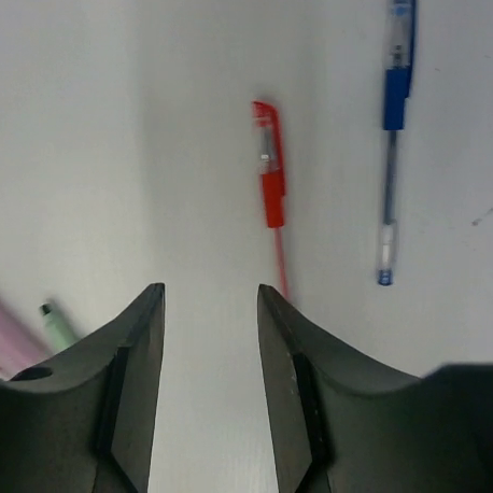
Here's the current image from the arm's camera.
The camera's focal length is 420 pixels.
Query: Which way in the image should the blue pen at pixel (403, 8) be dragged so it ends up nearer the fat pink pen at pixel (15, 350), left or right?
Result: Left.
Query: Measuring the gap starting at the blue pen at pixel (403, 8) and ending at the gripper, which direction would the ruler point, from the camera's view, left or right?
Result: Left.
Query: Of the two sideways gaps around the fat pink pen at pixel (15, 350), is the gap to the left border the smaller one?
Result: Yes.
